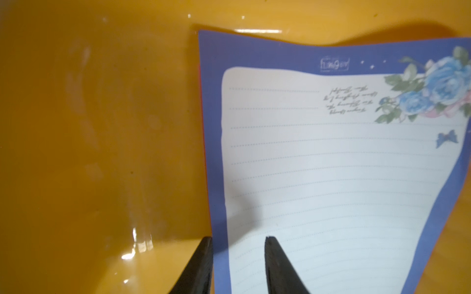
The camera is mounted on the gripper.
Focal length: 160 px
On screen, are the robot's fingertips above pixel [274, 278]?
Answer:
Yes
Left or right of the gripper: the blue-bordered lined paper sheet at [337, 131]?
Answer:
Right
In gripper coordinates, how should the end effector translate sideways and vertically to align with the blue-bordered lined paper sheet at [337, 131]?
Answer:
5.7 cm to the right; 5.5 cm up
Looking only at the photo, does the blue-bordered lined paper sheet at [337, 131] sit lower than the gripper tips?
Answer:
No
